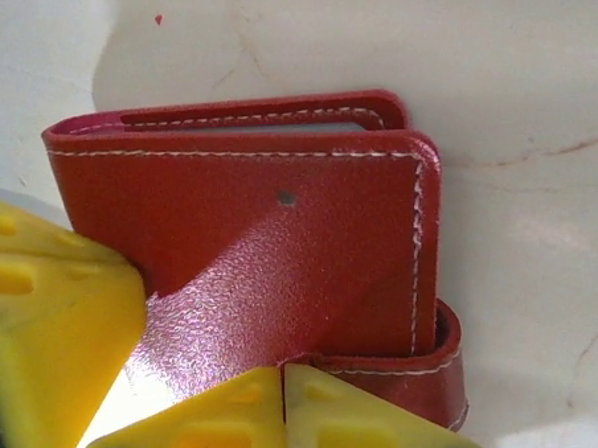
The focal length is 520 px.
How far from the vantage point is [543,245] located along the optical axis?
93 mm

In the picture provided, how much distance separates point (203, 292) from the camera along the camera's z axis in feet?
0.34

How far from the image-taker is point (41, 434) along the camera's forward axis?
80 millimetres

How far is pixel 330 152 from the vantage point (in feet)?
0.26

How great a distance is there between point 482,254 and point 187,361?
6.5cm

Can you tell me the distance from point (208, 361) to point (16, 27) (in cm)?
8.2

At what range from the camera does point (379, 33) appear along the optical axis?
8.4 centimetres

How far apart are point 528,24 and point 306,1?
35mm

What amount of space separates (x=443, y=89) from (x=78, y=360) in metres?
0.08

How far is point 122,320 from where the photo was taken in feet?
0.32

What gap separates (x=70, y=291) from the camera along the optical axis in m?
0.09

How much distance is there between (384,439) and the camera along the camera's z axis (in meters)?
0.07

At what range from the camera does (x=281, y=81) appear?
93mm

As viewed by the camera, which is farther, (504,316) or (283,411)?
(504,316)

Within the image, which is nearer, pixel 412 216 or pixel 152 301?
pixel 412 216

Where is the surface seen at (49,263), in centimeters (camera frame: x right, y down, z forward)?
(-4.5, 0.7, 9.3)

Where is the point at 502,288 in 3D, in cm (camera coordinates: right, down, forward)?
(3.8, 1.2, 10.0)

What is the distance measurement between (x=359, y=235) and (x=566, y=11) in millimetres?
45

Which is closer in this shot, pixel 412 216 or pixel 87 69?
pixel 412 216

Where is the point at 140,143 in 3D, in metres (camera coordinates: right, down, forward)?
(-0.028, -0.014, 0.090)

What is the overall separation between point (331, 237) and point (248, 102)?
0.03 meters
